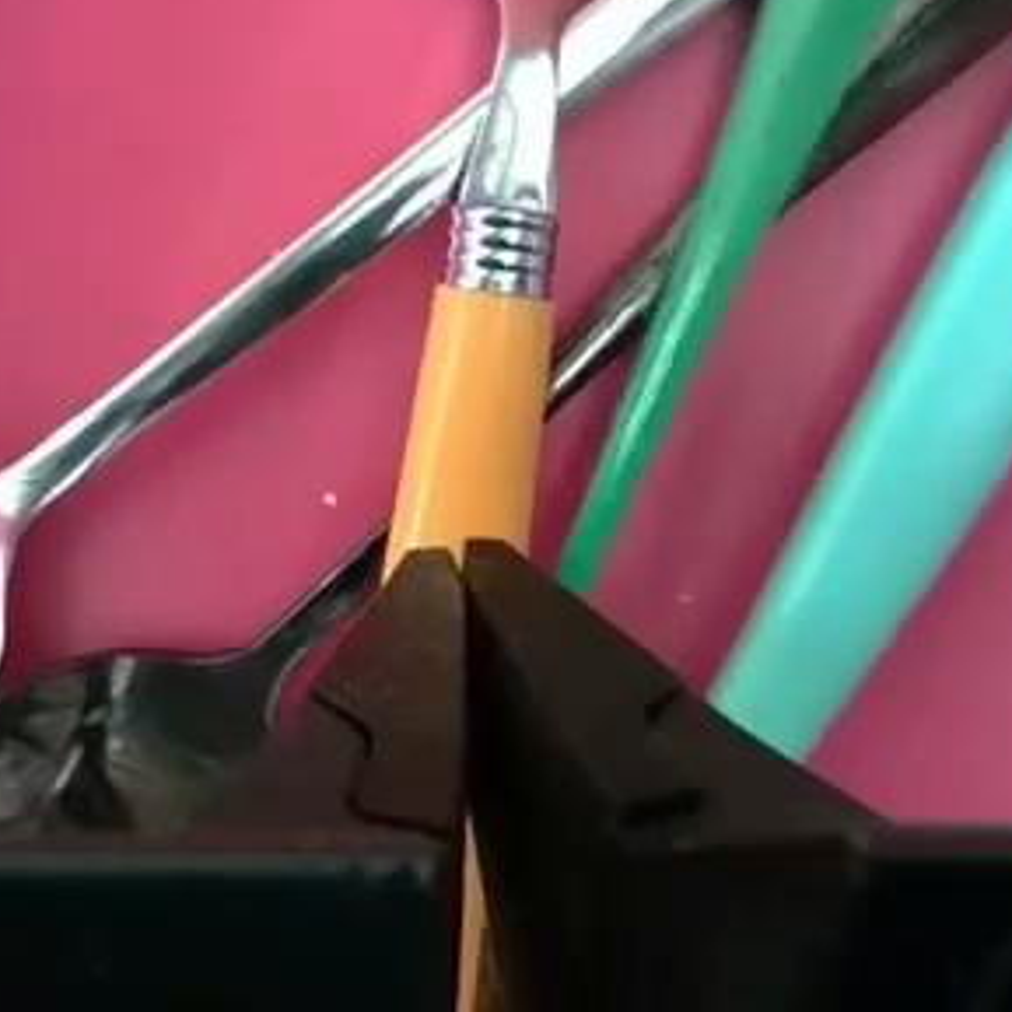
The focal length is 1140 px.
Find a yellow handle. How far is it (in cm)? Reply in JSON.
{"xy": [481, 386], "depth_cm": 11.9}
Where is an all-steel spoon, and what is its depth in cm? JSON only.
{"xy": [99, 751], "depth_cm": 12.8}
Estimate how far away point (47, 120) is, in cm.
13.4
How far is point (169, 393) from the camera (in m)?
0.132
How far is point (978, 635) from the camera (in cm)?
13.4
